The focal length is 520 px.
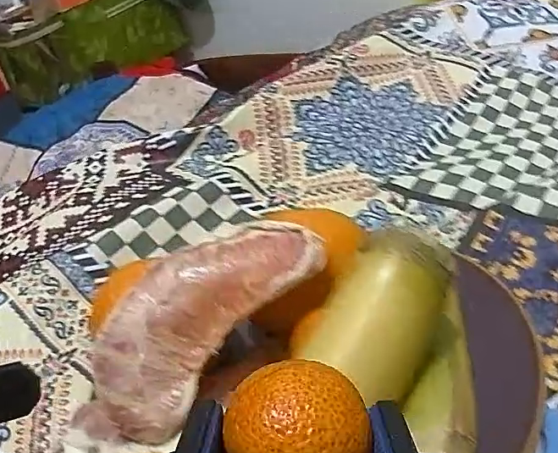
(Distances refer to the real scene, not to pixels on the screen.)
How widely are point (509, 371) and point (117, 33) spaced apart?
1.577 meters

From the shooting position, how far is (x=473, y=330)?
0.675ft

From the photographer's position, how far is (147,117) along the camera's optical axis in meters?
0.959

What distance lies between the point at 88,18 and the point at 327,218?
1454mm

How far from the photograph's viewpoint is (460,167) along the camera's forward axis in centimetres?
34.3

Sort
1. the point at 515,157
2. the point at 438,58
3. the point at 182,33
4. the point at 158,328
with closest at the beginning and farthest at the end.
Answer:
the point at 158,328 → the point at 515,157 → the point at 438,58 → the point at 182,33

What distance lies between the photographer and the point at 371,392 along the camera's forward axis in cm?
15.0

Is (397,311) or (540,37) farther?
(540,37)

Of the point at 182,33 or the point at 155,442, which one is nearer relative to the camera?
the point at 155,442

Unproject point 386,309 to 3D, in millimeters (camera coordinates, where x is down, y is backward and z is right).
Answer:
(25, -156, 33)

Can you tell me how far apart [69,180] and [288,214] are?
247 millimetres

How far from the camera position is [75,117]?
38.95 inches

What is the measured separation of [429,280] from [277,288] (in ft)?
0.188

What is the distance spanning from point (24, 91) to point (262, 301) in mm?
1745

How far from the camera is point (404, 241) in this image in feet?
0.538

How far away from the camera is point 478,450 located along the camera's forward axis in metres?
0.159

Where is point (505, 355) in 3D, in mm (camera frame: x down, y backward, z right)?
(49, -188, 89)

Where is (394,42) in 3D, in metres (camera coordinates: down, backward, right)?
(-0.176, -0.468, 0.107)

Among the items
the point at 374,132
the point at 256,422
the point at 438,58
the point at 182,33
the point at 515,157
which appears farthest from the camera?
the point at 182,33

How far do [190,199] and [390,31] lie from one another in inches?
10.54

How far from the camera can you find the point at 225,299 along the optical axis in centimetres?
18.8

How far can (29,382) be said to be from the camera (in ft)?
0.490

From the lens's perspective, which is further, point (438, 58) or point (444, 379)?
point (438, 58)
